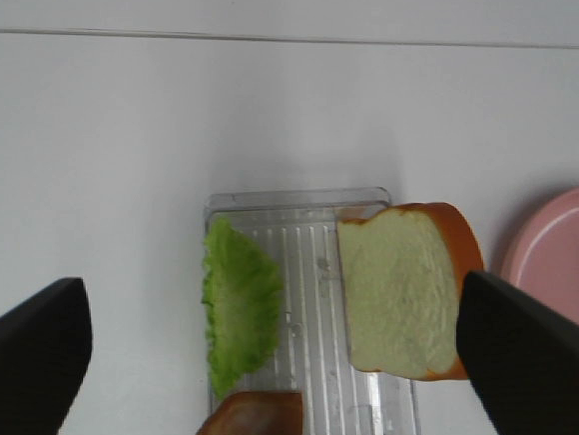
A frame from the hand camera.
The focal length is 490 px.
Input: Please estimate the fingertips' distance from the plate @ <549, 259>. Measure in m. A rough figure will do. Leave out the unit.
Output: 0.36
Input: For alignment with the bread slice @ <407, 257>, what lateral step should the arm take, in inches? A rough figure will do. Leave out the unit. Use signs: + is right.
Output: 3
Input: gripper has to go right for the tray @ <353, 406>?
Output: Yes
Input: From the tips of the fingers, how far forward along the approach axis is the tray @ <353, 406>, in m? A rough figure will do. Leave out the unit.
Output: 0.18
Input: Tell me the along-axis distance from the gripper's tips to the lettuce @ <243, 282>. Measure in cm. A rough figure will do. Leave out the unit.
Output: 21
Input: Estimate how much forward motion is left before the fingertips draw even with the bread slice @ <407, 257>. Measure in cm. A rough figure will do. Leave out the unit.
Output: 15
